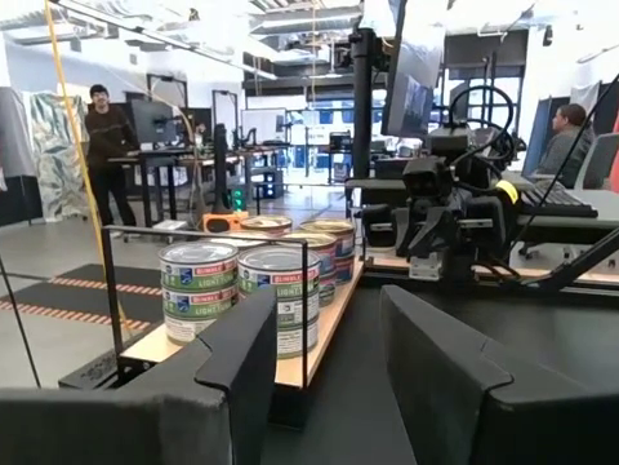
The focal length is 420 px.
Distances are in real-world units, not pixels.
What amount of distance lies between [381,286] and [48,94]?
6.038m

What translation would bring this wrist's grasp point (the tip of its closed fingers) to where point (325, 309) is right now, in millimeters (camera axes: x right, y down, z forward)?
(15, 79, 430)

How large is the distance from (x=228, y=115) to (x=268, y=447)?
551.8 centimetres

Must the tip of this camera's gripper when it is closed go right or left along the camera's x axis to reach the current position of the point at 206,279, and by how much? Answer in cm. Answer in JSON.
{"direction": "left", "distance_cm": 11.0}

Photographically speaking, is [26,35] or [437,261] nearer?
[437,261]

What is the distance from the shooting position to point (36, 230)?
5096 mm

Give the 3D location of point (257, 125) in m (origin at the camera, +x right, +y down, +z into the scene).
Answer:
(-0.690, -1.398, 5.499)

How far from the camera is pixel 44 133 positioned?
17.373 feet

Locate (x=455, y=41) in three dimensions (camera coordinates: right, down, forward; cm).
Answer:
(178.8, -232.7, 519.0)

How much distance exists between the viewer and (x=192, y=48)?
5.324 metres

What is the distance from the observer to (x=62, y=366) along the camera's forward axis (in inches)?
81.44

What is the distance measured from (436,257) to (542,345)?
0.876 feet

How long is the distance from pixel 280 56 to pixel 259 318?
5939mm

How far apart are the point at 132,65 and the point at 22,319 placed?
394.9 cm

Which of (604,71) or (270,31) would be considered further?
(270,31)

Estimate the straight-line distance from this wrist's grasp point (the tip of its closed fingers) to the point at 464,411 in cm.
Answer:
4.8

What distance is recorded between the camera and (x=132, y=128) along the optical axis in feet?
13.960

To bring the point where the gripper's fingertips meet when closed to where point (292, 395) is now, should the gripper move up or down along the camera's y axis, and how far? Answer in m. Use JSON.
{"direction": "down", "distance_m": 0.127}

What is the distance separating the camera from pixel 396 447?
13.97 inches

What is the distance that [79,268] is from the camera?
3.655 metres

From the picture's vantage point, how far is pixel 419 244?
522mm

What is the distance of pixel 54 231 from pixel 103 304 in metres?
2.824

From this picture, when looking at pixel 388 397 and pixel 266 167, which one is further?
pixel 266 167

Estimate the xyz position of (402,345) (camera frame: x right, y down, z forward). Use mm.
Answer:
(20, 25, 92)

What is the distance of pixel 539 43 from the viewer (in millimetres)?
5077

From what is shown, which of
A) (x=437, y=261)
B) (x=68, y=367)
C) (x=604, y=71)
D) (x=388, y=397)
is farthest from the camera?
(x=604, y=71)

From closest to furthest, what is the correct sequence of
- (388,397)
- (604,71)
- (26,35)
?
(388,397)
(604,71)
(26,35)
